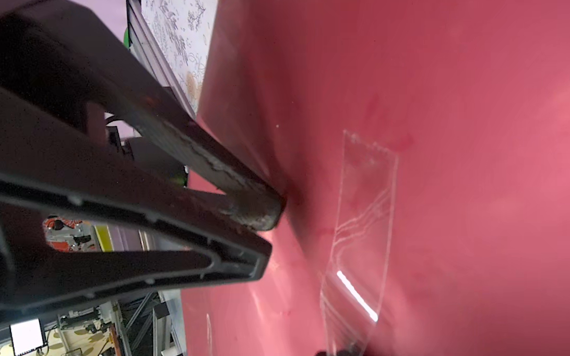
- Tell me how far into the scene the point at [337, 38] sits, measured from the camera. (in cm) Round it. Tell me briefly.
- The depth of the point at [337, 38] is 7 centimeters.
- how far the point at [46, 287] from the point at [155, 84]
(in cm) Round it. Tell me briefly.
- Between the point at [46, 287] and the point at [155, 84], the distance is 6 centimeters.
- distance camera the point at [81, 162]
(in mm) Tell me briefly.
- From where the picture was taken, the point at [81, 162] is about 80 millimeters away.
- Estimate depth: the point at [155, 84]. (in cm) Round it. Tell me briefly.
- In this image, the depth of the point at [155, 84] is roughly 11 centimeters.
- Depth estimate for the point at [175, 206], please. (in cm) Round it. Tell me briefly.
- In camera coordinates, the point at [175, 206] has a depth of 9 centimeters.
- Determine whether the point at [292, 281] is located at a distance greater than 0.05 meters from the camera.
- yep
